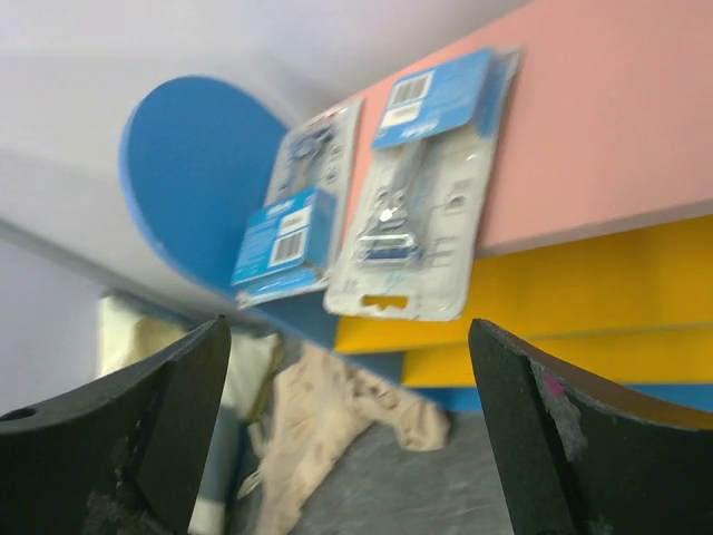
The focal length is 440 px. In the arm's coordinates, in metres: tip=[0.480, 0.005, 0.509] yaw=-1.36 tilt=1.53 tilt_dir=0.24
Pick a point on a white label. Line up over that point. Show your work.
White label: pixel (298, 220)
Going straight down, the gripper lands at: (457, 403)
Gap right in the picture ≈ -0.094 m
Gap up in the picture ≈ 0.156 m
Picture right, in the arm's axes = (cos(yaw), sin(yaw)) = (cos(-1.36), sin(-1.36)) = (0.209, -0.978)
Picture up, in the arm's axes = (-sin(yaw), cos(yaw)) = (0.978, 0.209)
Move = gap right * picture right + gap up * picture up = -0.094 * (0.209, -0.978) + 0.156 * (0.978, 0.209) = (0.133, 0.125) m
New position = tip + move = (0.480, 0.005) + (0.133, 0.125) = (0.613, 0.130) m
Length of the move = sqrt(0.133^2 + 0.125^2) = 0.183 m
Lined up to begin with (within 0.02 m)? 0.183 >= 0.02, so no
